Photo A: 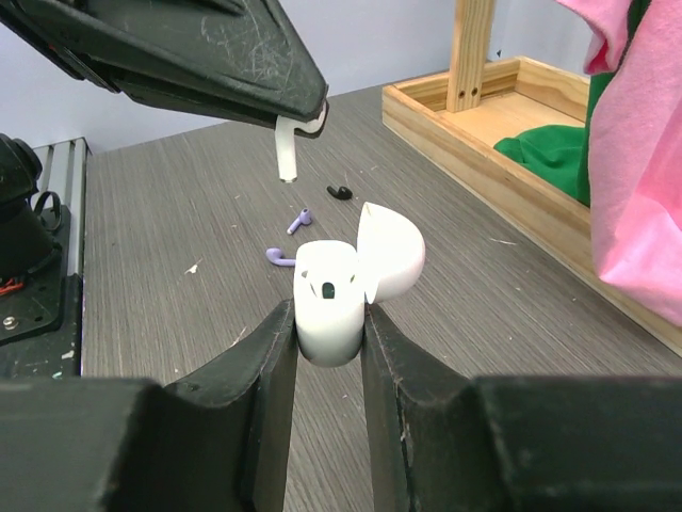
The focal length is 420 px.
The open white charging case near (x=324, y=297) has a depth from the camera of 116 mm.
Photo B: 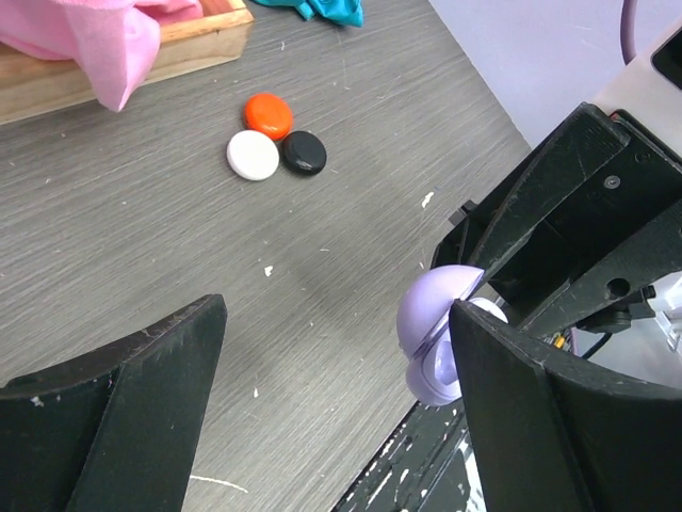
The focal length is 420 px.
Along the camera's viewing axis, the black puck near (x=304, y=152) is 421 mm out.
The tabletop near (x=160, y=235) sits 343 mm from the camera.
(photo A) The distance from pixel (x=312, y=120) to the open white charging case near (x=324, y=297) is 55 mm.
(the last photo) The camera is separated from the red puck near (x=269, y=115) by 411 mm.
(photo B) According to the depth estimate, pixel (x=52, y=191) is 313 mm from the camera.
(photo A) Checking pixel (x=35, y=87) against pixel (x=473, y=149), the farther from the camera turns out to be pixel (x=35, y=87).
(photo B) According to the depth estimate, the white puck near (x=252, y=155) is 391 mm from the camera.
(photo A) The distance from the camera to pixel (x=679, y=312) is 254 mm.
